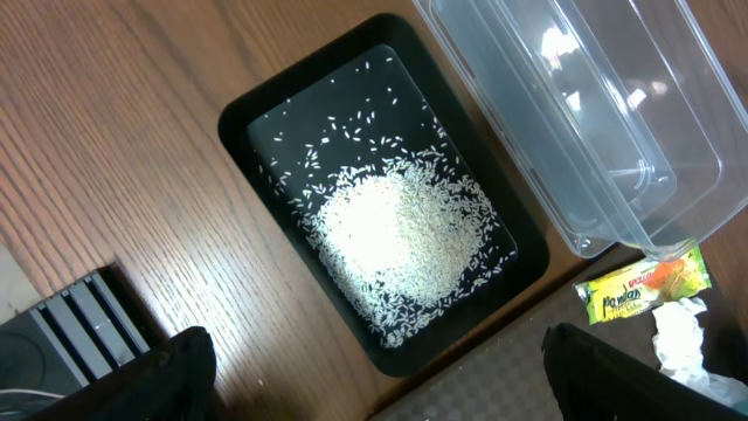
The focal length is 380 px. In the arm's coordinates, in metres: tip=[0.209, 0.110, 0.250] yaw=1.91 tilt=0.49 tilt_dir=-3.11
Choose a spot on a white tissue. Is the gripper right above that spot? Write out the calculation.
White tissue: pixel (679, 338)
Going straight down, the gripper lands at: (330, 250)
Offset right in the picture ≈ 0.350 m
Offset up in the picture ≈ -0.088 m
Picture right, in the arm's axes = (cos(yaw), sin(yaw)) = (cos(1.91), sin(1.91)) = (-0.333, 0.943)
Picture up, in the arm's axes = (-sin(yaw), cos(yaw)) = (-0.943, -0.333)
Move = offset right · picture right + offset up · picture up = 0.350 · (-0.333, 0.943) + (-0.088) · (-0.943, -0.333) = (-0.034, 0.359) m
Target = tip + move = (0.209, 0.110) + (-0.034, 0.359) = (0.175, 0.469) m
Distance to move = √((-0.034)² + 0.359²) = 0.361 m
Lined up (within 0.02 m)? 0.361 ≥ 0.02, so no
